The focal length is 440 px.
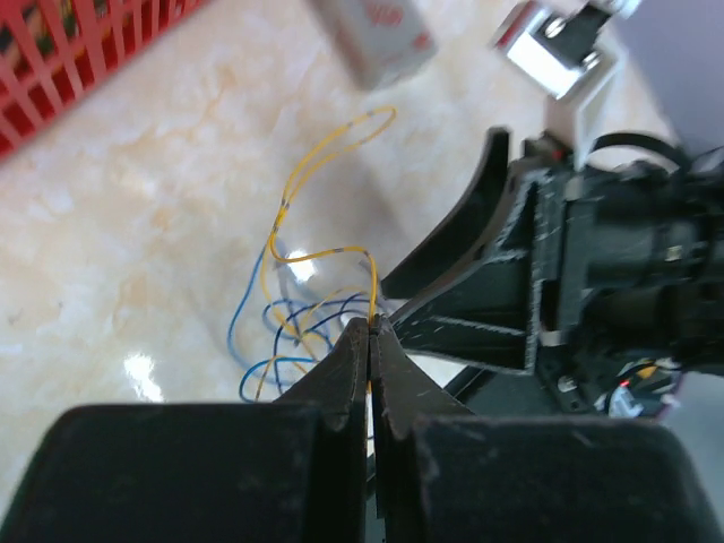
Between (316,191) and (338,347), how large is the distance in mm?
224

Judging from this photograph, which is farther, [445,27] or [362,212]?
[445,27]

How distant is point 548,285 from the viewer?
0.671 ft

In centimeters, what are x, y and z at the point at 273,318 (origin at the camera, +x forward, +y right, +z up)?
(29.5, -6.3, -3.1)

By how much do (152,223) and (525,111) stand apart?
340mm

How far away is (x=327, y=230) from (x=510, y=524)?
0.297 m

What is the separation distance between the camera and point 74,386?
24.6cm

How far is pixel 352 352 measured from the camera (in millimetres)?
108

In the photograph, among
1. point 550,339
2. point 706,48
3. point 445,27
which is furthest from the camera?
point 706,48

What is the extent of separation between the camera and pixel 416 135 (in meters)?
0.363

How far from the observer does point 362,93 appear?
1.146 feet

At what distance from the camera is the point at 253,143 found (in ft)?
1.011

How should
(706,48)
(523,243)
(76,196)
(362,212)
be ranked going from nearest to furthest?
(523,243) → (76,196) → (362,212) → (706,48)

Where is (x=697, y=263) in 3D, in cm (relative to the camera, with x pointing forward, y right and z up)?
(20.3, 15.3, 0.4)

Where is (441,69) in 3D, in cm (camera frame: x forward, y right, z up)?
(38.5, 6.5, 17.7)

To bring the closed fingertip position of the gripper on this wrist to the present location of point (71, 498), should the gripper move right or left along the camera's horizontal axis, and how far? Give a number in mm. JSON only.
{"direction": "left", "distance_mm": 21}

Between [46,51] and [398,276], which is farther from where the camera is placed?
[398,276]

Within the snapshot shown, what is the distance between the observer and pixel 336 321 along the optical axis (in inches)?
12.29

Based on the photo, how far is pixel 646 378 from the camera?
0.412 metres

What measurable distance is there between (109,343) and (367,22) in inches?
11.14

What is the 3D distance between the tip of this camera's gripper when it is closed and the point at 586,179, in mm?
111

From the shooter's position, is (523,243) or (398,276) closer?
(523,243)

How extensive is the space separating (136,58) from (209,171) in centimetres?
8.7

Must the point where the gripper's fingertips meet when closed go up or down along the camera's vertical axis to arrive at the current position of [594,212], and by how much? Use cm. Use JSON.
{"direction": "up", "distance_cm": 4.5}

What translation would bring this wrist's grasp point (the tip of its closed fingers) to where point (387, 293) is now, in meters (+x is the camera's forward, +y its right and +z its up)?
(0.135, 0.012, 0.006)

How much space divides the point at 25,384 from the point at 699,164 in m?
0.686

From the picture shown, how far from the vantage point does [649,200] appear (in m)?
0.198
